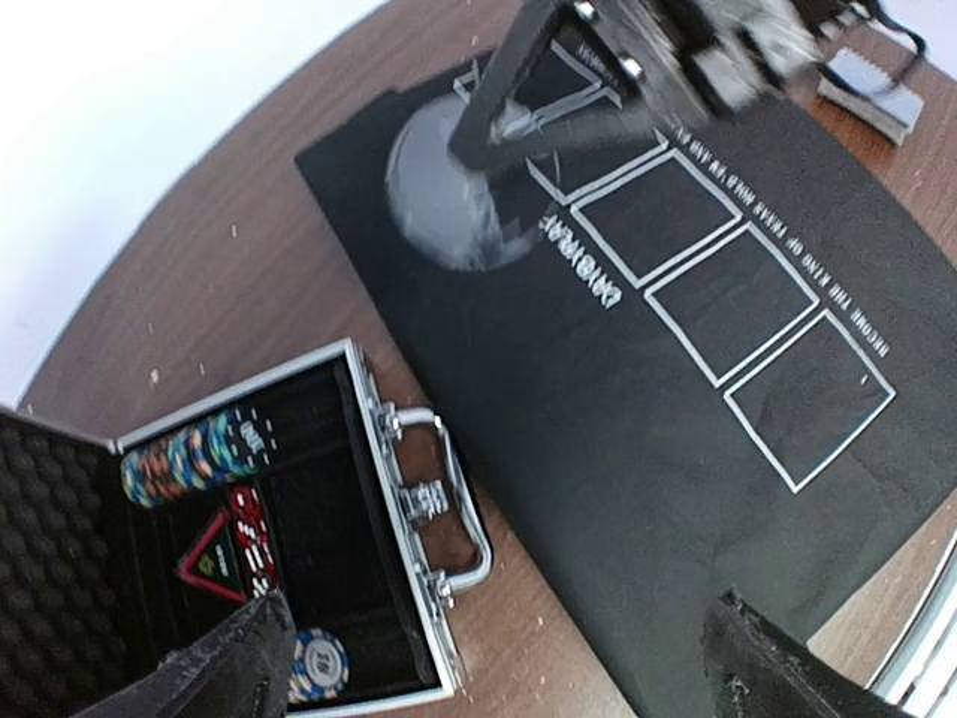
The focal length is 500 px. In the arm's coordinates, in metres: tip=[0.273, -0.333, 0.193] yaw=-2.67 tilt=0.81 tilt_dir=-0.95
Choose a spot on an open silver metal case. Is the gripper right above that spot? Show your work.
Open silver metal case: pixel (239, 395)
Where the gripper would land: (550, 583)
Error right in the picture ~ -0.189 m
Error up in the picture ~ 0.104 m
Picture right, in the arm's axes = (cos(yaw), sin(yaw)) = (cos(-2.67), sin(-2.67)) = (-0.891, -0.454)
Picture up, in the arm's axes = (-sin(yaw), cos(yaw)) = (0.454, -0.891)
Move = error right * picture right + error up * picture up = -0.189 * (-0.891, -0.454) + 0.104 * (0.454, -0.891) = (0.216, -0.007) m
Target = tip + move = (0.273, -0.333) + (0.216, -0.007) = (0.489, -0.340) m
Distance to move = sqrt(0.216**2 + (-0.007)**2) = 0.216 m
Lined up (within 0.02 m)? 0.216 >= 0.02, so no
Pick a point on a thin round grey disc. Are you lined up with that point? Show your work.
Thin round grey disc: pixel (437, 192)
Where the gripper would land: (550, 583)
Error right in the picture ~ -0.025 m
Error up in the picture ~ 0.132 m
Picture right, in the arm's axes = (cos(yaw), sin(yaw)) = (cos(-2.67), sin(-2.67)) = (-0.891, -0.454)
Picture up, in the arm's axes = (-sin(yaw), cos(yaw)) = (0.454, -0.891)
Move = error right * picture right + error up * picture up = -0.025 * (-0.891, -0.454) + 0.132 * (0.454, -0.891) = (0.082, -0.106) m
Target = tip + move = (0.273, -0.333) + (0.082, -0.106) = (0.355, -0.439) m
Distance to move = sqrt(0.082**2 + (-0.106)**2) = 0.134 m
Lined up (within 0.02 m)? 0.134 >= 0.02, so no
